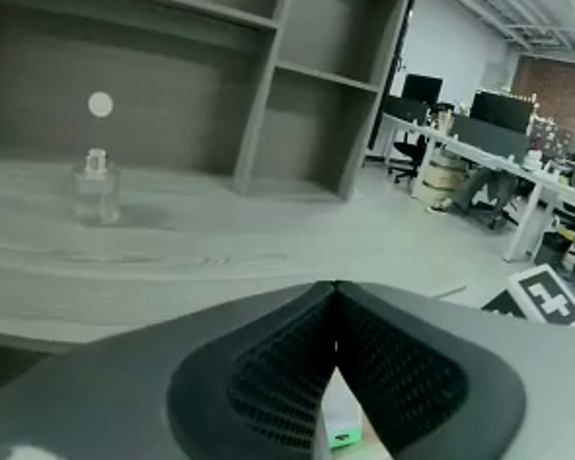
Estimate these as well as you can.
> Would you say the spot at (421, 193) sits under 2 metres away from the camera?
No
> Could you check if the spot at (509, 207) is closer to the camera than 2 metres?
No
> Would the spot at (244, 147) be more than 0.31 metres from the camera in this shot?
Yes
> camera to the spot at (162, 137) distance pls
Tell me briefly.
The spot at (162, 137) is at a depth of 0.58 metres.
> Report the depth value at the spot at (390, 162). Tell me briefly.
Looking through the camera, the spot at (390, 162) is about 3.99 metres away.
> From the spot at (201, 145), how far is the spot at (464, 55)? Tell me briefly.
The spot at (201, 145) and the spot at (464, 55) sit about 4.59 metres from each other.
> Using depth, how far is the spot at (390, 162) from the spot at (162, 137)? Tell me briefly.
The distance from the spot at (390, 162) to the spot at (162, 137) is 3.91 metres.
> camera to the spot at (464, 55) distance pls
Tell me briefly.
The spot at (464, 55) has a depth from the camera of 3.35 metres.
